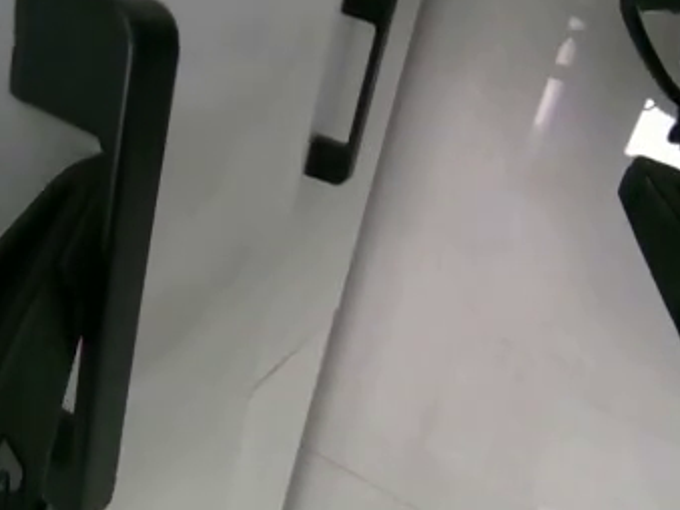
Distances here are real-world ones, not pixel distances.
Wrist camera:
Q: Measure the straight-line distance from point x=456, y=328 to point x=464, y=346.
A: 16 millimeters.
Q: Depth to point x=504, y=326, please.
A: 507 millimeters.
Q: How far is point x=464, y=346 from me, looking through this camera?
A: 522 millimeters.
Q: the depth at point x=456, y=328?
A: 521 millimeters.
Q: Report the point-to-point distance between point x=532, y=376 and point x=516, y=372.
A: 12 millimeters.
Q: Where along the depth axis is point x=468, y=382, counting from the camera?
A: 530 millimeters.
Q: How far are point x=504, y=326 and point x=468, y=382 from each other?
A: 58 millimeters.
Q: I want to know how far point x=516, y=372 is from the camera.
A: 515 millimeters.
